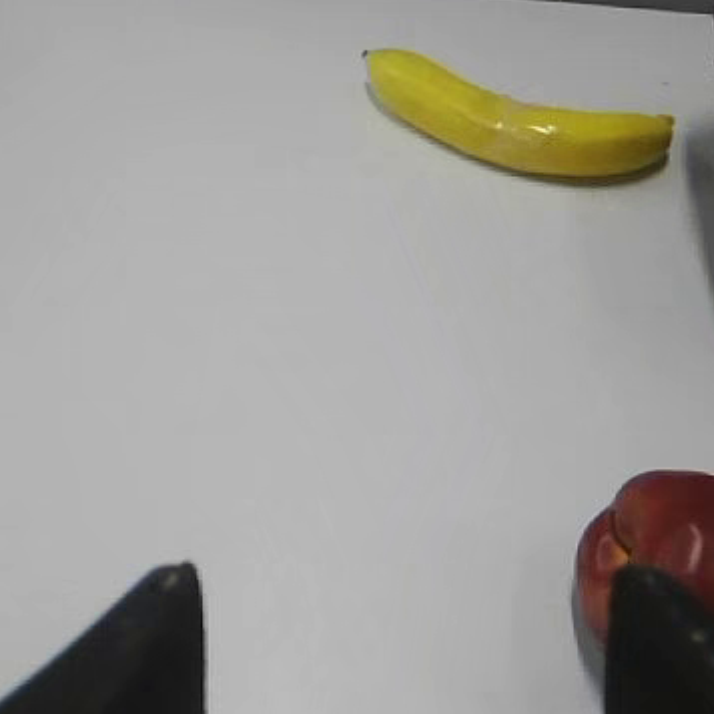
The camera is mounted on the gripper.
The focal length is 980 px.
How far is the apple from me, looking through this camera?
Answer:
33.3 centimeters
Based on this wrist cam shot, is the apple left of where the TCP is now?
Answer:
no
